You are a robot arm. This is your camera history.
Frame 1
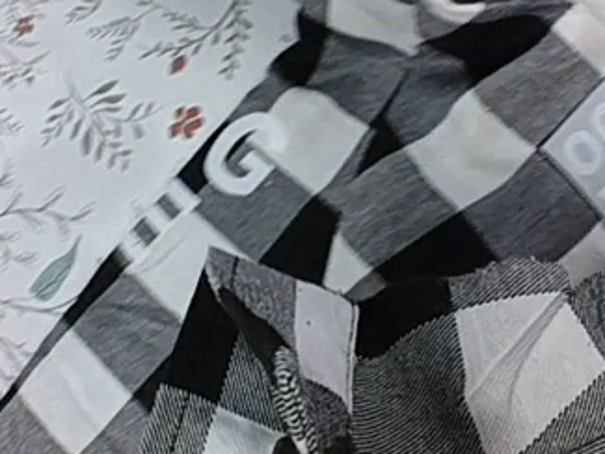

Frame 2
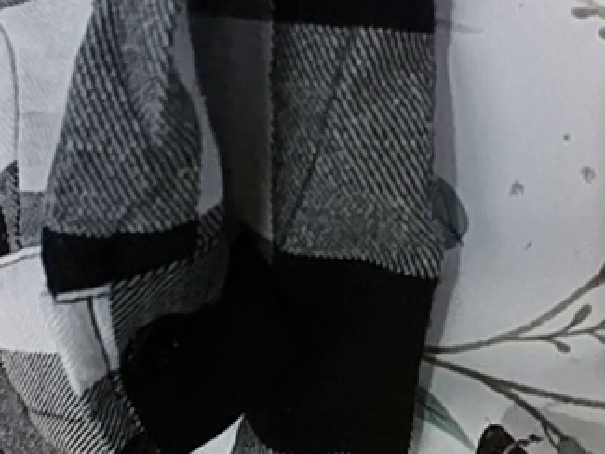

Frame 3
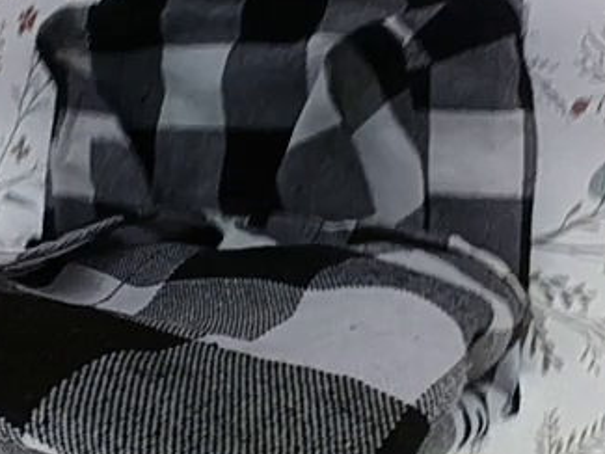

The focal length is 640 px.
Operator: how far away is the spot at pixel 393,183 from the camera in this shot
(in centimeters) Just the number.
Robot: 24.9
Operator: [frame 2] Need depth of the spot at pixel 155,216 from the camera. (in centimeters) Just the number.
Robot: 9.2
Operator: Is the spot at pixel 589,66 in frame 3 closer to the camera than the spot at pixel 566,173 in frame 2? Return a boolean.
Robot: false
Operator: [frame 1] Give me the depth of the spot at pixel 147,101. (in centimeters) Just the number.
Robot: 28.6
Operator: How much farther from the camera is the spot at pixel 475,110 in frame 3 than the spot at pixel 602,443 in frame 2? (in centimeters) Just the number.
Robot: 14.0
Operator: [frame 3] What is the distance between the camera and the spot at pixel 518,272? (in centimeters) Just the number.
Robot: 23.4
